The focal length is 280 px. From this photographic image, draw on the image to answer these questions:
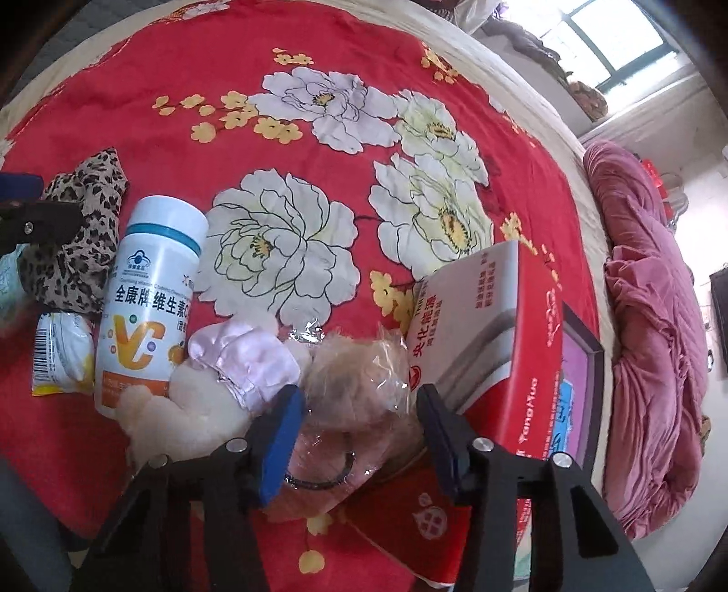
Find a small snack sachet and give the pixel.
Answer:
(59,355)

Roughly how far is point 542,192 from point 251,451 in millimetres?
512

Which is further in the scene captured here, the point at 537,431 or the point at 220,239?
the point at 220,239

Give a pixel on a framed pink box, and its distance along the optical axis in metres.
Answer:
[578, 372], 0.281 metres

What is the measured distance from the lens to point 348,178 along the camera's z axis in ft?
0.641

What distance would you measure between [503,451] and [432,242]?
175mm

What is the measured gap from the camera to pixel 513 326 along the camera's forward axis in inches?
4.54

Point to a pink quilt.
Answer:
(651, 328)

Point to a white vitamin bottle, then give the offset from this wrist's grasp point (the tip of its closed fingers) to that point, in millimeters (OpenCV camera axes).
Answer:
[146, 300], offset (-94, -44, -34)

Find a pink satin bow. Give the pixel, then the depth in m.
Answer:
(254, 358), 0.110 m

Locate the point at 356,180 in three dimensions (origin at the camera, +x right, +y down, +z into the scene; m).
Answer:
(-0.004, -0.107, 0.198)

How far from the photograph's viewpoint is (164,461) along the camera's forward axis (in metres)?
0.061

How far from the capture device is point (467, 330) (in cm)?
13.4

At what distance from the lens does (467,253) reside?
9.17 inches

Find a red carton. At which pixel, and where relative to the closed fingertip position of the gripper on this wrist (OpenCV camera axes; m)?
[509,346], offset (0.065, -0.024, -0.017)

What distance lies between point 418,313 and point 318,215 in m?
0.093

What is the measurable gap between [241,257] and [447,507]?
166 millimetres

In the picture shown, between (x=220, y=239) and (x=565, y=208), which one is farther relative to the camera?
(x=565, y=208)

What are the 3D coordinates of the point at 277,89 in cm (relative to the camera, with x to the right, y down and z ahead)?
(-8.4, -22.9, 20.1)

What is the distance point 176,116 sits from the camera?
0.483ft

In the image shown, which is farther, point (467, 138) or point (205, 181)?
point (467, 138)

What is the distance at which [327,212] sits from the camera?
0.179 metres

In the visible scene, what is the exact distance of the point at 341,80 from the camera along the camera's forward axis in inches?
9.36
